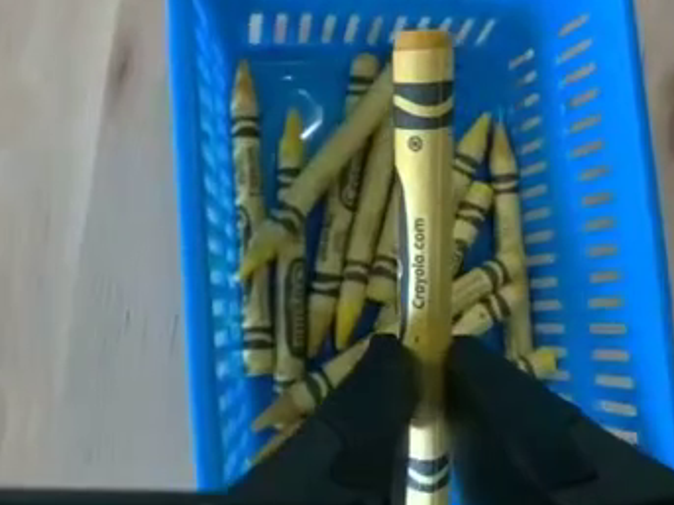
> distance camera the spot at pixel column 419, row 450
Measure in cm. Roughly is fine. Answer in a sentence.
The camera is separated from the spot at pixel column 419, row 450 by 9 centimetres.
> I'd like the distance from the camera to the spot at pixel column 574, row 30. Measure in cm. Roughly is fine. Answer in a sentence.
The distance between the lens and the spot at pixel column 574, row 30 is 17 centimetres.
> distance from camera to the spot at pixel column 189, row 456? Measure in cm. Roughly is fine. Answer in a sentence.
Seen from the camera, the spot at pixel column 189, row 456 lies at a depth of 18 centimetres.
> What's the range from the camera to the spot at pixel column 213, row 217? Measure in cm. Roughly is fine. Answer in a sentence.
The spot at pixel column 213, row 217 has a depth from the camera of 14 centimetres.
